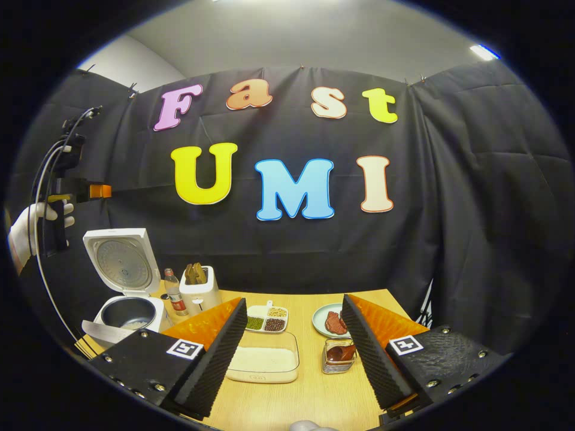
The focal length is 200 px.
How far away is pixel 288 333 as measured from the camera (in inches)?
19.83

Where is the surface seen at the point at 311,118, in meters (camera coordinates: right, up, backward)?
(0.111, 0.536, -0.824)

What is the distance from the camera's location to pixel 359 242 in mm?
838

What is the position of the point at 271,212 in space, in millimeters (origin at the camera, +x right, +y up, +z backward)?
(-71, 16, -833)

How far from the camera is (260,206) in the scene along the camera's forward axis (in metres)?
0.831

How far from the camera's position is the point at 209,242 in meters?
0.823

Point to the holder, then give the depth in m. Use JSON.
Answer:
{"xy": [200, 293], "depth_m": 0.507}

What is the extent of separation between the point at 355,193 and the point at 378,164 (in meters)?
0.210

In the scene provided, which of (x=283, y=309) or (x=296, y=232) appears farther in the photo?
(x=296, y=232)

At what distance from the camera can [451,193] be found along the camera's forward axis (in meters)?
0.674

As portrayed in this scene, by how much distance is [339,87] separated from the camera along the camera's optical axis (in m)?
0.836

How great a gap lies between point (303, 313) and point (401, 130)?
1.125 meters

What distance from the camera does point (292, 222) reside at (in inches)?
33.12

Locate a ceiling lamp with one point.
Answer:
(483,52)

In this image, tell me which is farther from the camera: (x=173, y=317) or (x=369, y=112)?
(x=369, y=112)

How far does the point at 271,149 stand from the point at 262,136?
8.2 cm

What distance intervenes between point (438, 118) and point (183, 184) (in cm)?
141.2

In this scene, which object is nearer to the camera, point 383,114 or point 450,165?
point 450,165

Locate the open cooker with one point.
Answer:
(125, 311)

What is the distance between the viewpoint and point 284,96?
2.662 feet
